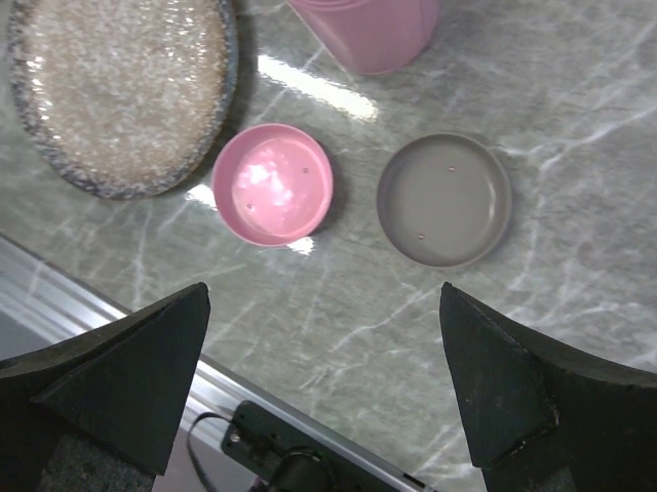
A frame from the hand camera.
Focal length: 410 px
1. Looking at the round grey lid @ [443, 200], how wide is it, in inches?
4.3 inches.
2. Say which is more distant from the camera: the pink container @ [373, 36] or the round grey lid @ [443, 200].
The round grey lid.
3. Please give distance of the pink container @ [373, 36] from the round grey lid @ [443, 200]. Give it in inches.
5.9 inches.
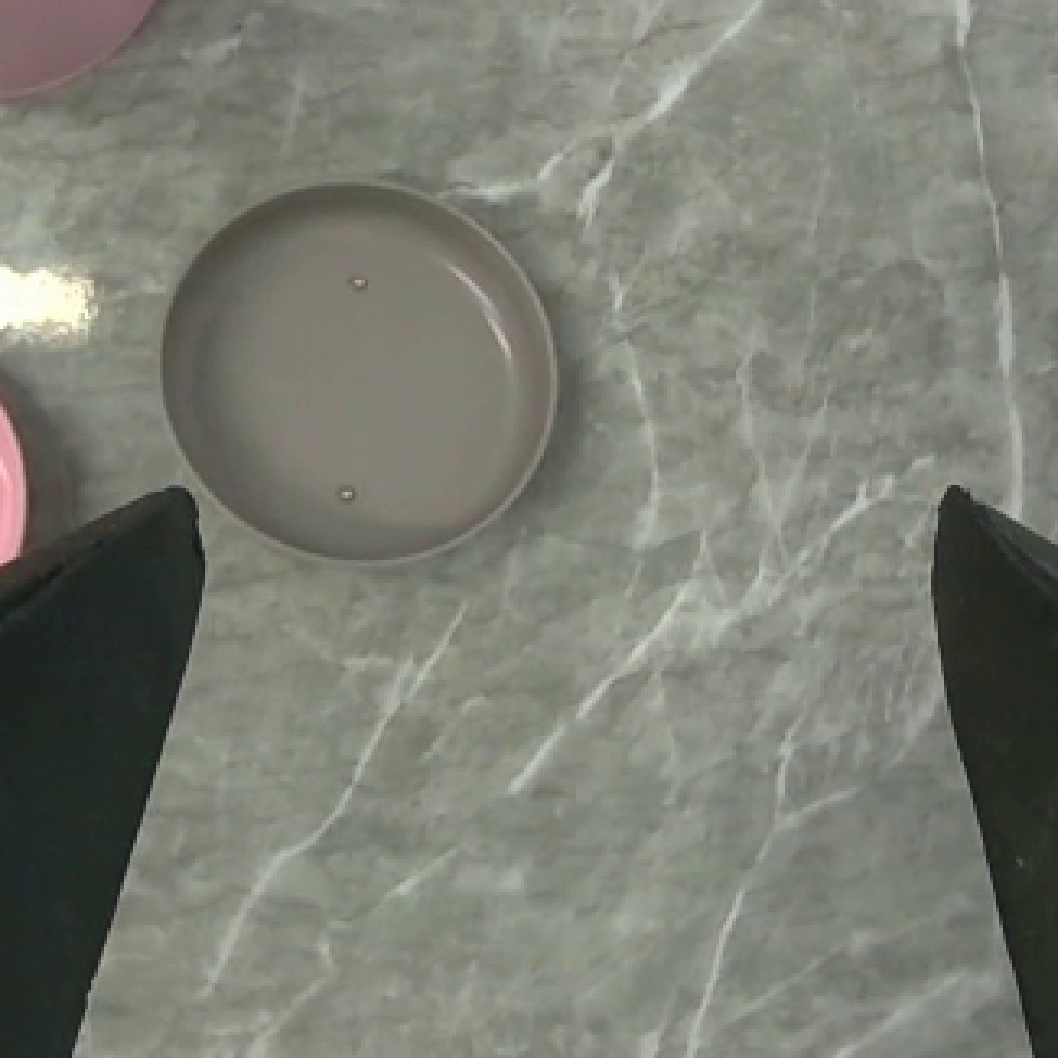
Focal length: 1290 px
4. Looking at the speckled plate @ [359, 356], how wide is it, in inches?
4.4 inches.
